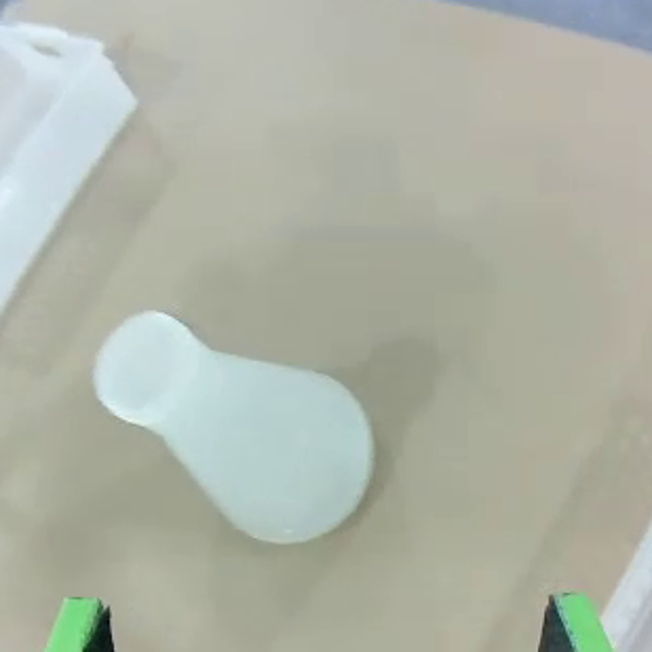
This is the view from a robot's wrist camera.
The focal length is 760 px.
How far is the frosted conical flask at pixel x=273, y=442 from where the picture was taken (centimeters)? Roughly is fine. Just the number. 37
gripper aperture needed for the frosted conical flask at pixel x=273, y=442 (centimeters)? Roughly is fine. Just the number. 7
